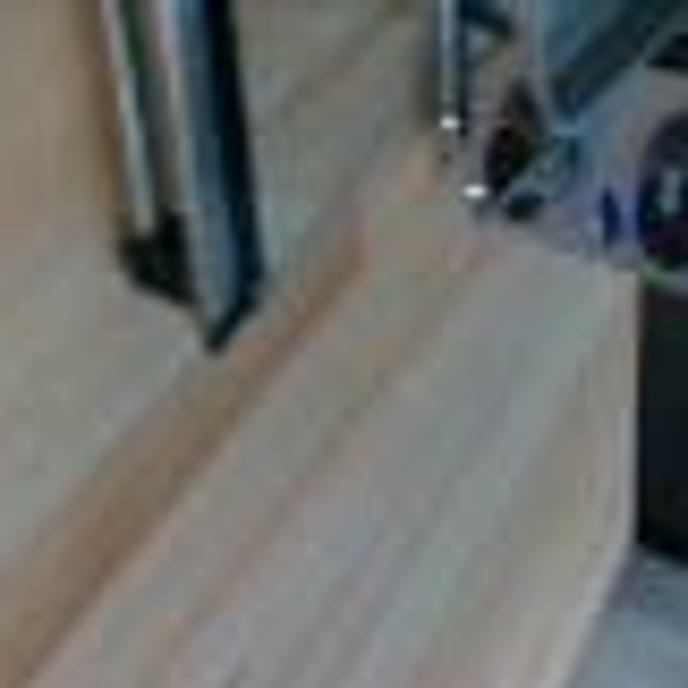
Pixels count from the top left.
Input: Which has the larger depth value, pixel [327, 4] or the door near [174, 63]? Answer in a sentence.
Output: Ranking pixel [327, 4] and the door near [174, 63] by depth, the farther comes out as pixel [327, 4].
Input: How far from pixel [327, 4] is the door near [174, 63]? Answer in a sentence.
Output: The actual distance between the door near [174, 63] and pixel [327, 4] is close to 11.6 cm.
Input: Which one is farther, camera-wise: pixel [267, 581] or pixel [403, 641]? Answer in a sentence.
Output: Of pixel [267, 581] and pixel [403, 641], the more remote from the camera is pixel [403, 641].
Input: How far from the camera would you say pixel [233, 310] is? Answer in a sentence.
Output: The estimated depth of pixel [233, 310] from the camera is 30.7 cm.
Input: Pick the farther one: pixel [564, 369] or pixel [344, 140]. Answer in a sentence.
Output: In terms of distance to the camera, between pixel [564, 369] and pixel [344, 140] the larger belongs to pixel [564, 369].
